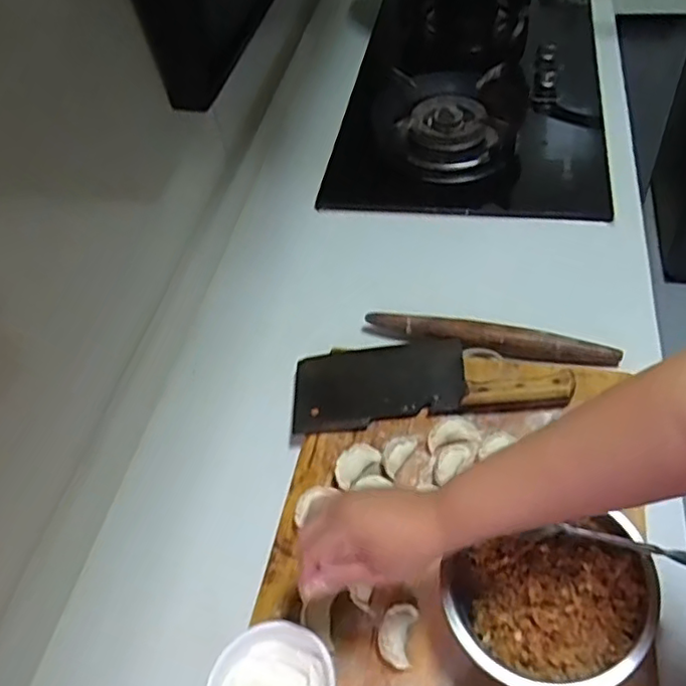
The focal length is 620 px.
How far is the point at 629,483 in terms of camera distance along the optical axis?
0.369 metres

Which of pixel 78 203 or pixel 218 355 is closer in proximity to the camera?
pixel 78 203

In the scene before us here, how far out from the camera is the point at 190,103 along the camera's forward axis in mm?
807

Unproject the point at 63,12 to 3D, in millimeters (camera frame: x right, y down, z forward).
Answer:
(-284, -341, 717)

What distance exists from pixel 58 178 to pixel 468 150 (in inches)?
22.72

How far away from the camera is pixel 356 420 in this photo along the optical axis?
68.2cm

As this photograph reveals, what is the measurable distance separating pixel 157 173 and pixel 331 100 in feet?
1.586

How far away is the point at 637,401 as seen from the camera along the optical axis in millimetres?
364

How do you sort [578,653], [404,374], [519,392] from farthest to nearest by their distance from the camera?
[404,374] → [519,392] → [578,653]

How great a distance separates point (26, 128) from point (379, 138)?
0.465 metres

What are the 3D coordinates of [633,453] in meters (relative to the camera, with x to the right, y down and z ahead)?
(0.179, 0.068, 0.361)

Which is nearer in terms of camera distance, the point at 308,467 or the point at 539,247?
the point at 308,467

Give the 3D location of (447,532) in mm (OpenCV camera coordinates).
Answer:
(74, 133, 424)

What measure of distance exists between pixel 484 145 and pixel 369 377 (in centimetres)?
48.8

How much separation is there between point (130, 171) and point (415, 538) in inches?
26.35

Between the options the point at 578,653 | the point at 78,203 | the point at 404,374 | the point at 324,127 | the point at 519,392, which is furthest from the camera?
the point at 324,127

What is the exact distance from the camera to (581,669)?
0.446 meters

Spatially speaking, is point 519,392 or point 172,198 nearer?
point 519,392

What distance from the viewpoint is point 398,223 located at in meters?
0.983

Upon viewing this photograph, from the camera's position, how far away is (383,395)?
0.699 m

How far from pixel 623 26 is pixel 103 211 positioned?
1.183 meters

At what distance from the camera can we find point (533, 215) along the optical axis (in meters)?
0.903

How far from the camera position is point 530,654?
1.502ft
